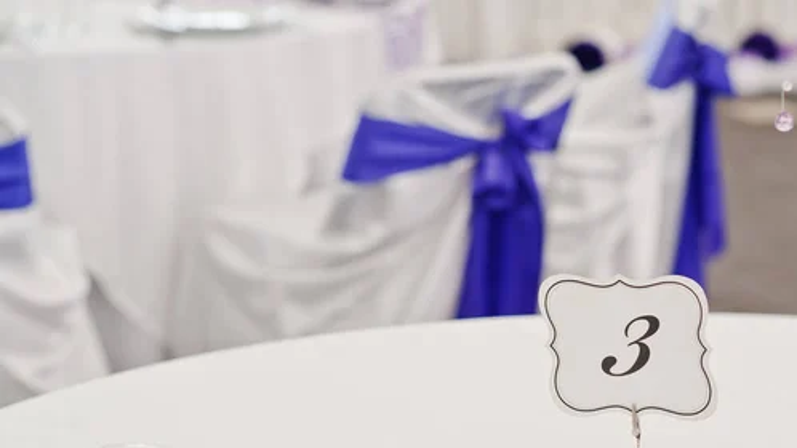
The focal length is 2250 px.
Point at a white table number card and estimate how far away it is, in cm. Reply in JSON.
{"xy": [629, 365], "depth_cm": 149.1}
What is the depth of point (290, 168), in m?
3.631
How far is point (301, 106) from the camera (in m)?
3.579
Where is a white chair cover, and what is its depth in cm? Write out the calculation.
Pixel: (365, 224)
Edges: (176, 352), (576, 71)
Size in pixels = √((576 - 176)² + (352 - 71)²) = 489 px
Actual size ≈ 71.7 cm
Depth = focal length × actual size / size in pixels = 2250 × 71.7 / 489 = 329.9 cm
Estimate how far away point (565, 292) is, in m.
1.484
